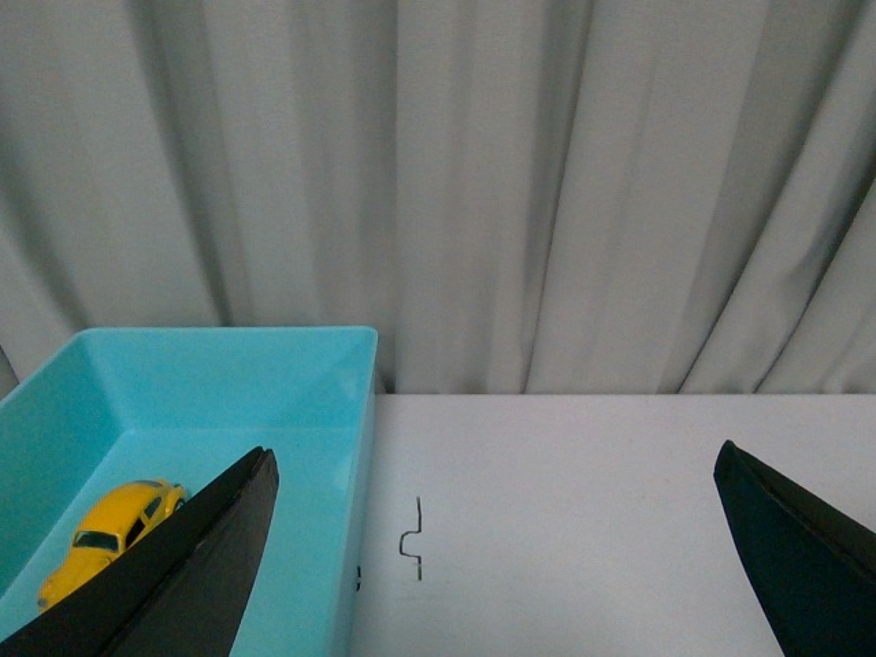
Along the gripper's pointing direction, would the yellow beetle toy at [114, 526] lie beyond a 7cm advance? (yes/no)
Yes.

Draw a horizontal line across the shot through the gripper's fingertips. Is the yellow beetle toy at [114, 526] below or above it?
Below.

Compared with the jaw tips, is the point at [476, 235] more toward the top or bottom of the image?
Top.

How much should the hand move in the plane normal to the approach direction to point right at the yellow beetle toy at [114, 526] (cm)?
Left 21.5cm, down 20.8cm.

